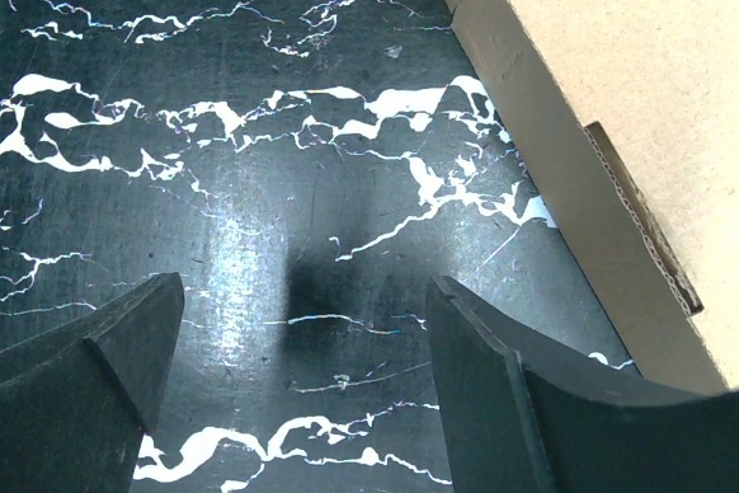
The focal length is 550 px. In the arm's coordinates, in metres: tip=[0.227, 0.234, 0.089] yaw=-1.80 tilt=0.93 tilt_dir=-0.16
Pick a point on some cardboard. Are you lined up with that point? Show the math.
Cardboard: at (662, 28)
Going straight down, the gripper lands at: (322, 275)
Gap right in the image ≈ 0.102 m
Gap up in the image ≈ 0.071 m
Image right, in the arm's axes = (cos(yaw), sin(yaw)) = (cos(-1.80), sin(-1.80)) = (-0.227, -0.974)
Image up, in the arm's axes = (-sin(yaw), cos(yaw)) = (0.974, -0.227)
Move = gap right × image right + gap up × image up = 0.102 × (-0.227, -0.974) + 0.071 × (0.974, -0.227) = (0.046, -0.115) m
New position = tip + move = (0.227, 0.234) + (0.046, -0.115) = (0.273, 0.119) m
Distance to move = √(0.046² + (-0.115)²) = 0.124 m
Lined up (within 0.02 m)? 0.124 ≥ 0.02, so no
